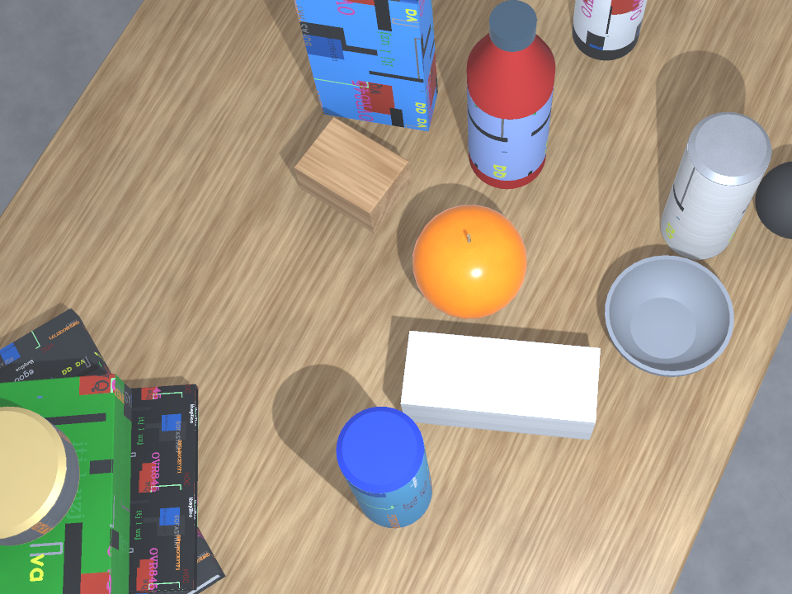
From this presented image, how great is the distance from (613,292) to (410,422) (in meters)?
0.208

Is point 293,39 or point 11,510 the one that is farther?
point 293,39

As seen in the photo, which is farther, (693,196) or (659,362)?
(659,362)

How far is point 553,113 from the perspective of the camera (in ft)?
3.046

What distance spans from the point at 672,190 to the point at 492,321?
0.522 feet

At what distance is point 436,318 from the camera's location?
2.873 ft

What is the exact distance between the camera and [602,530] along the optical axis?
81.4cm

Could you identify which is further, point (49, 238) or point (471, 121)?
point (49, 238)

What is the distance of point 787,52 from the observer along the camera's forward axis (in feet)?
3.062

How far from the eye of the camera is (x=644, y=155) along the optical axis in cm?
91.0

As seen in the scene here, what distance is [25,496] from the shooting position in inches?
29.09

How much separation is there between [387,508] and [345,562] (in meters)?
0.090

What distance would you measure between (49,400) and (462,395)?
27.8cm

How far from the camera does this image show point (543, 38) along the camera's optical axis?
95.3 centimetres

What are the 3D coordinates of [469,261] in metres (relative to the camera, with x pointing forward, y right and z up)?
(0.810, 0.050, 0.024)

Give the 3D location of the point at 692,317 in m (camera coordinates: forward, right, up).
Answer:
(0.859, 0.215, -0.015)

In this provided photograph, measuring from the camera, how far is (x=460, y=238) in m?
0.815

